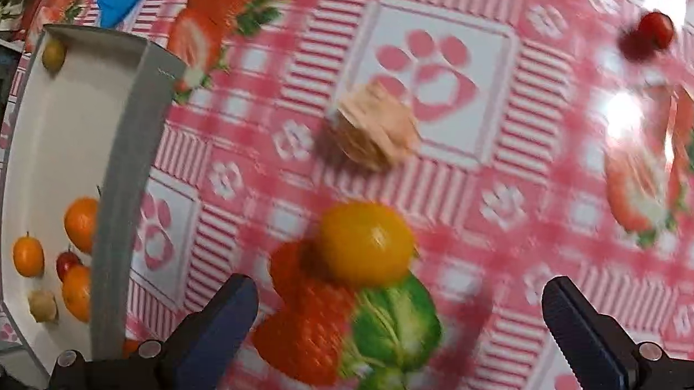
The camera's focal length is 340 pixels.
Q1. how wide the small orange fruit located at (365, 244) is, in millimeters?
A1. 36 mm

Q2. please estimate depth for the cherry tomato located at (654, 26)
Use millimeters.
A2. 119 mm

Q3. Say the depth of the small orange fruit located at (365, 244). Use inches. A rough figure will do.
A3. 5 in

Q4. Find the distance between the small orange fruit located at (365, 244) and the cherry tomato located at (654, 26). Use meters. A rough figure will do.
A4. 0.17 m

